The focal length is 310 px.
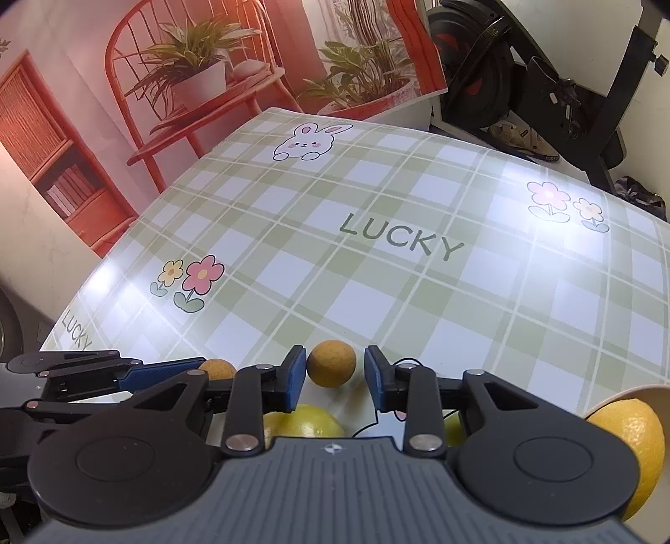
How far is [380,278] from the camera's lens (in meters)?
0.199

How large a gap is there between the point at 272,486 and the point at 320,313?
153 millimetres

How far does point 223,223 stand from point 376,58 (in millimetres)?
786

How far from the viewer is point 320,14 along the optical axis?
0.603 metres

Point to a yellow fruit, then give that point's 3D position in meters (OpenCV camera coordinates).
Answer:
(306, 421), at (-0.011, 0.061, 0.121)

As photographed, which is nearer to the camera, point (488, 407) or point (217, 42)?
point (488, 407)

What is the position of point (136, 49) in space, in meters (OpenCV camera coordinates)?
(-0.419, -0.484, 0.430)

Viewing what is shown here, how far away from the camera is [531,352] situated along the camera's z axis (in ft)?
0.480

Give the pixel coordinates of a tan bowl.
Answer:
[645,391]

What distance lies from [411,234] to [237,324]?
136mm

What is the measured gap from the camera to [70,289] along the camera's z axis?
699 millimetres

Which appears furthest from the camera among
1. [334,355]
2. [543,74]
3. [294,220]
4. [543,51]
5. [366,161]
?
[543,51]

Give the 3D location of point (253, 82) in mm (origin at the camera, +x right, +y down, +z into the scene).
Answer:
(-198, -483, 652)

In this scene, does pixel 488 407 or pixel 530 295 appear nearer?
pixel 488 407

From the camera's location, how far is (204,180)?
1.090ft

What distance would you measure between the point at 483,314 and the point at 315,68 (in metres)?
0.809

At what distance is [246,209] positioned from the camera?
0.275 metres

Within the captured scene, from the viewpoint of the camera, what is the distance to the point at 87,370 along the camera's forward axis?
12.5 cm

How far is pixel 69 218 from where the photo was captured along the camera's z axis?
59.2 cm

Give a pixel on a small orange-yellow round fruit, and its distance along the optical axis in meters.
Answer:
(331, 363), 0.140 meters

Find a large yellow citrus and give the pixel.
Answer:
[632, 431]
